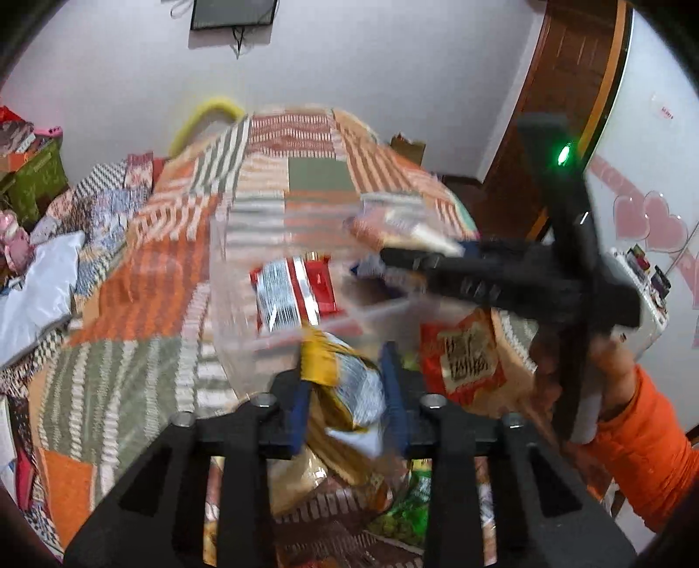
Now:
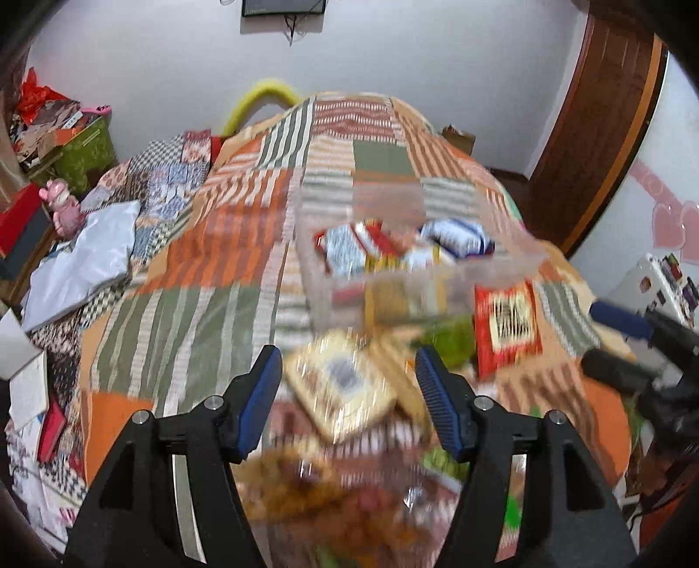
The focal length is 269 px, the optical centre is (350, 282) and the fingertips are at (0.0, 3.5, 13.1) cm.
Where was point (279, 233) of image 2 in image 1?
[204, 271]
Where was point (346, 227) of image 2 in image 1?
[281, 258]
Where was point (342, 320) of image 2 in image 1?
[268, 372]
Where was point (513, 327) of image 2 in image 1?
[470, 365]
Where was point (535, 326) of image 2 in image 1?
[496, 357]
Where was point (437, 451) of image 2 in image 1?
[384, 521]
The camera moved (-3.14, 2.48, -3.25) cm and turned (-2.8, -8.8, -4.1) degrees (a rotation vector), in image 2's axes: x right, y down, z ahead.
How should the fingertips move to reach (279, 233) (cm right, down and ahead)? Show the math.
Match in image 1: (204, 271)
Lens distortion: too large to triangulate
Depth by eye ≈ 33.2 cm
Right of the camera ≈ -9.1 cm
Down from the camera ≈ -6.2 cm
Offset = (right, down, depth) − fingertips = (-9.1, -6.2, 33.2) − (0.0, 3.5, 13.1) = (-9.1, -9.7, 20.1) cm
Would closing now pinch that exact spot? no
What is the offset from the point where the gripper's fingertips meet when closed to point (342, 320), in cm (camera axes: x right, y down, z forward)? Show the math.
Match in image 1: (268, 372)
Lens distortion: too large to triangulate
Depth by eye ≈ 21.4 cm
Right of the camera = (x − centre x) × depth / focal length = (342 − 350) × 21.4 / 269 = -0.6 cm
Down from the camera = (y − centre y) × depth / focal length = (320 − 282) × 21.4 / 269 = 3.0 cm
Offset = (right, down, depth) − fingertips = (-0.6, 3.0, 21.4) − (0.0, 3.5, 13.1) = (-0.6, -0.5, 8.3) cm
Would closing now pinch that exact spot? no
